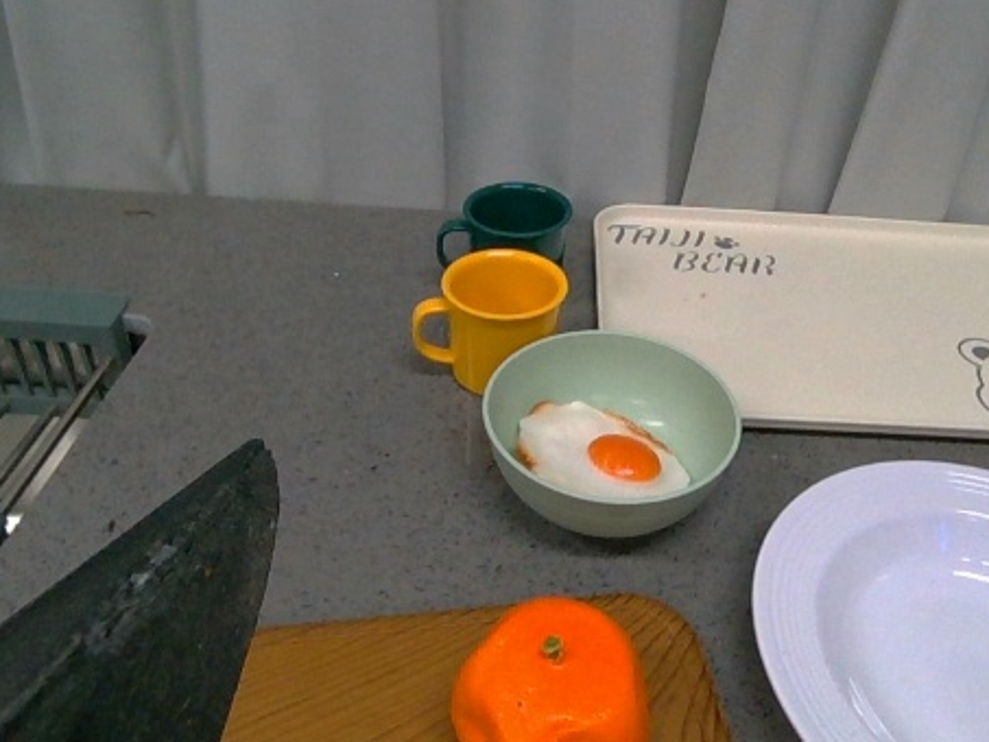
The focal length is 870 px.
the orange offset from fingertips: Left: 0 inches / down: 8 inches / forward: 4 inches.
